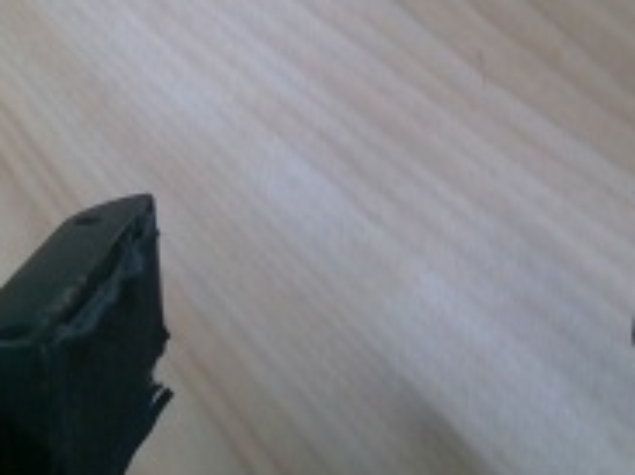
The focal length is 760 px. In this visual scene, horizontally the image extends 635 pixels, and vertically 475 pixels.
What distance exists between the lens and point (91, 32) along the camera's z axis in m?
0.155

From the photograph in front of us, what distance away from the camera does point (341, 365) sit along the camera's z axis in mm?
134

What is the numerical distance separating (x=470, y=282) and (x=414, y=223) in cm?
1.6

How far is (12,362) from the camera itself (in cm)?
6.7

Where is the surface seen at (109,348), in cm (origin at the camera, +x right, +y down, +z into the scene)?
(-2.2, 1.2, 8.1)

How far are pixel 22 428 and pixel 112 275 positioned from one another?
0.066 ft

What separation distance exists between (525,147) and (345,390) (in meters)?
0.065

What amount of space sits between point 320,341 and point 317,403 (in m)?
0.011

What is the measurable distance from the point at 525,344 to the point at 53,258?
0.296ft

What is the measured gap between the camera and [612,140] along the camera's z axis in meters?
0.162

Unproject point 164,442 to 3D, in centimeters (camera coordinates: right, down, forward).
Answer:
(-2.5, 3.3, 12.5)

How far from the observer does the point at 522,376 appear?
13.8cm

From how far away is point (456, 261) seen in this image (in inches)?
5.71

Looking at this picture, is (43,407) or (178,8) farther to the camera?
(178,8)

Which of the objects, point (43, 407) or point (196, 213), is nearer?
point (43, 407)

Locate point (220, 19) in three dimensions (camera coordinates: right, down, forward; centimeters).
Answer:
(-2.1, -4.7, 16.0)

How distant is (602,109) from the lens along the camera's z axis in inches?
6.50

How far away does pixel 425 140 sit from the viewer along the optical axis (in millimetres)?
155

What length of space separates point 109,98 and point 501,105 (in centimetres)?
8.2

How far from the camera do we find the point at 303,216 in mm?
144

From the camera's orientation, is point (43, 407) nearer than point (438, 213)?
Yes
